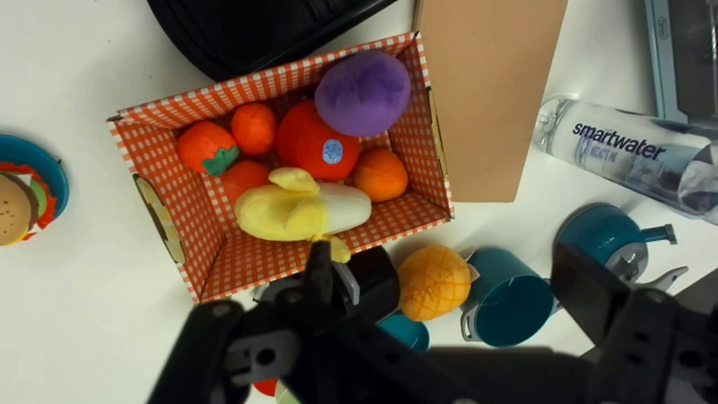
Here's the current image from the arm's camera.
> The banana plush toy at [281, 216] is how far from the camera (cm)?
Maybe 36.2cm.
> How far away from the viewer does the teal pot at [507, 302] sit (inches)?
23.8in, roughly.
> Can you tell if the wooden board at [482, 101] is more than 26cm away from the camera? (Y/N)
Y
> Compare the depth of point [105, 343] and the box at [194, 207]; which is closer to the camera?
The box at [194, 207] is closer to the camera.
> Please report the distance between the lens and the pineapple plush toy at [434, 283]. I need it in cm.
48.8cm or so.
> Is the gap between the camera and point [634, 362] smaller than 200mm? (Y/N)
Y
